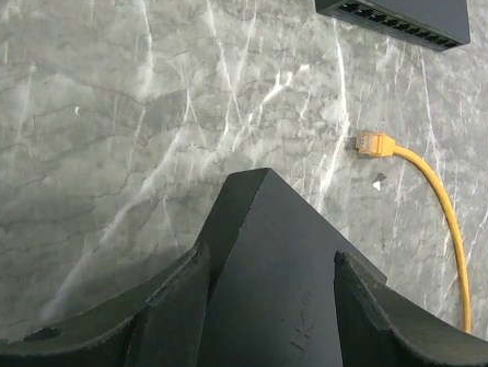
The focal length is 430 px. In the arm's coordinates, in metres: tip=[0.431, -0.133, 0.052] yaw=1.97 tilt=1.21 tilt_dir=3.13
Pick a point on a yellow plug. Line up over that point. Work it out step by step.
Yellow plug: pixel (375, 145)
Where the gripper would land: (252, 259)
Gap right in the picture ≈ 0.105 m
Gap up in the picture ≈ 0.070 m
Picture right, in the arm's axes = (cos(yaw), sin(yaw)) = (cos(1.97), sin(1.97)) = (-0.389, 0.921)
Picture up, in the arm's axes = (-sin(yaw), cos(yaw)) = (-0.921, -0.389)
Move = gap right × picture right + gap up × picture up = 0.105 × (-0.389, 0.921) + 0.070 × (-0.921, -0.389) = (-0.105, 0.069) m
Target = tip + move = (0.431, -0.133) + (-0.105, 0.069) = (0.326, -0.064) m
Length of the move = √((-0.105)² + 0.069²) = 0.126 m
Already lined up (within 0.02 m)? 0.126 ≥ 0.02, so no
